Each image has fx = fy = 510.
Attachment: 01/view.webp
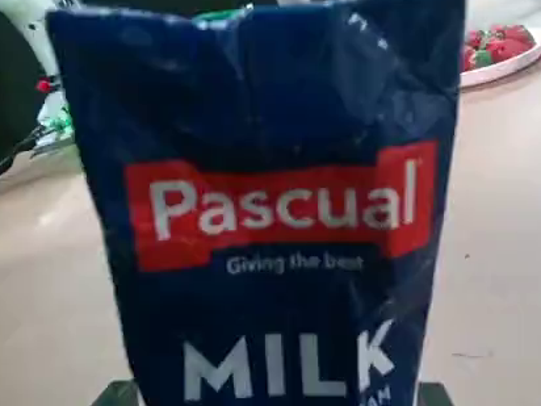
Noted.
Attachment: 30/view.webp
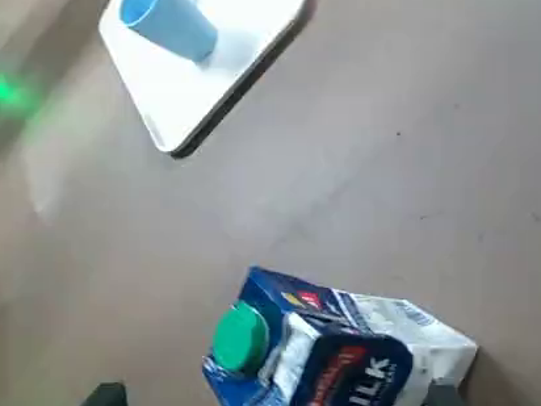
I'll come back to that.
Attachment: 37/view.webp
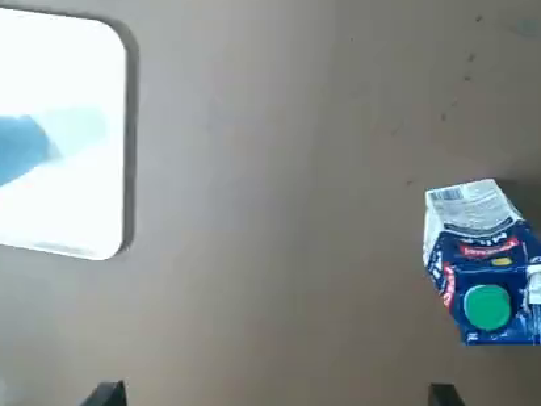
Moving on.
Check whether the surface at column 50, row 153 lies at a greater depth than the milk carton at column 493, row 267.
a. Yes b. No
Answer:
a. Yes
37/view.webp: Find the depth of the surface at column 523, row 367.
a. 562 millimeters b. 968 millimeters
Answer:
a. 562 millimeters
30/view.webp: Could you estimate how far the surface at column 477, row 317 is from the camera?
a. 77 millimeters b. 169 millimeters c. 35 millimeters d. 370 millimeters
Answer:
d. 370 millimeters
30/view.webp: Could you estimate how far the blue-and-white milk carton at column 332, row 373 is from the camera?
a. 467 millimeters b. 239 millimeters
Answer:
b. 239 millimeters
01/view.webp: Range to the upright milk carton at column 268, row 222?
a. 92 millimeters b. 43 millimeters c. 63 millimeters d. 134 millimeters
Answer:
a. 92 millimeters
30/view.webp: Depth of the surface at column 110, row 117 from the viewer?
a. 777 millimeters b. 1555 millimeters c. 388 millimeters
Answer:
a. 777 millimeters
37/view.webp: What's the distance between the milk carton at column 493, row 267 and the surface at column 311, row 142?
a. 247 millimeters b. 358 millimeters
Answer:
a. 247 millimeters
